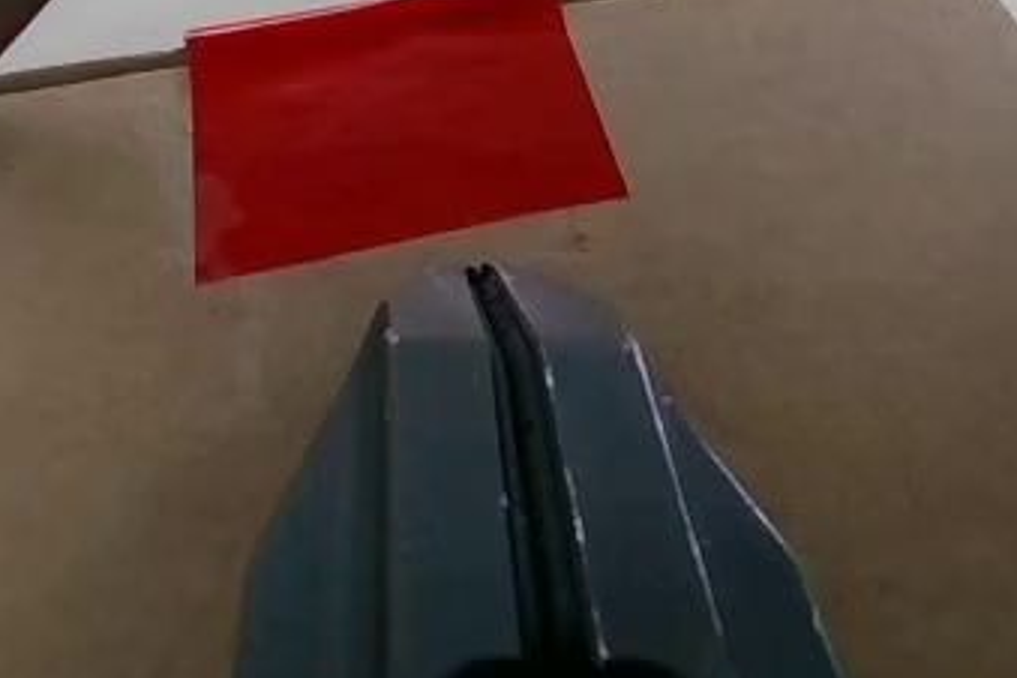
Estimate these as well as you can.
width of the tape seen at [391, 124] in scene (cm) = 4.4
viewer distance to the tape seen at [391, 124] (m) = 0.129
